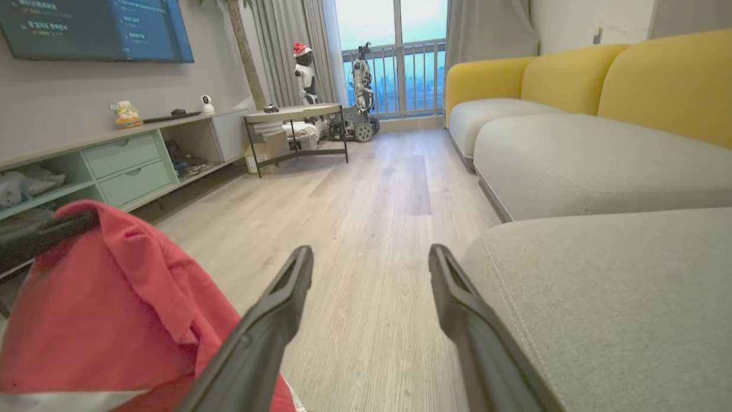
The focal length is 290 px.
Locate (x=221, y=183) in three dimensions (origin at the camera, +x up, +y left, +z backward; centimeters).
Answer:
(17.3, 111.9, -229.5)

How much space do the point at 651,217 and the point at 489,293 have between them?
1.047ft

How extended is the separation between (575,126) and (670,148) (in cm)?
38.1

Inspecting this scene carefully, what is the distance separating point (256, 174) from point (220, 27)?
58.53 inches

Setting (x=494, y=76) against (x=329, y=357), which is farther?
(x=494, y=76)

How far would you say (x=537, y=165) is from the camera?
0.862m

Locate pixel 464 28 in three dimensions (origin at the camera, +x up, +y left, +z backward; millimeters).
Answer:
(1909, -1062, -3139)

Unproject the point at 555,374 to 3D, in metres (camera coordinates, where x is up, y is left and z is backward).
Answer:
(-0.152, -0.171, -0.260)

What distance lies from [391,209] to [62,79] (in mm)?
1807

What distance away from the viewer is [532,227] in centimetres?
49.3

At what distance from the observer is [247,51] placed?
268.0 centimetres

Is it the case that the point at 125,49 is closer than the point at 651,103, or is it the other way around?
the point at 651,103

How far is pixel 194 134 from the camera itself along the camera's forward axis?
2099 millimetres

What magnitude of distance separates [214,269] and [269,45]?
10.276 feet

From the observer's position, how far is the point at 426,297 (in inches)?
34.32

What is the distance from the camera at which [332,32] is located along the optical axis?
3429 mm

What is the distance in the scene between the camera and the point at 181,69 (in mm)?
2237

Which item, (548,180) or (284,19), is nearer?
(548,180)

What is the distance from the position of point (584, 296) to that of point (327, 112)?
206.1 centimetres

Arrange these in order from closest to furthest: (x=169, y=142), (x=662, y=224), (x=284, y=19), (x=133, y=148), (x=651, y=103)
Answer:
(x=662, y=224)
(x=651, y=103)
(x=133, y=148)
(x=169, y=142)
(x=284, y=19)

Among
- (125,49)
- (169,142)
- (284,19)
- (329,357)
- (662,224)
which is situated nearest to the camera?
(662,224)

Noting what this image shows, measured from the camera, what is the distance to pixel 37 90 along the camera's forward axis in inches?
53.00

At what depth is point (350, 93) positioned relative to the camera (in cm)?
371.7
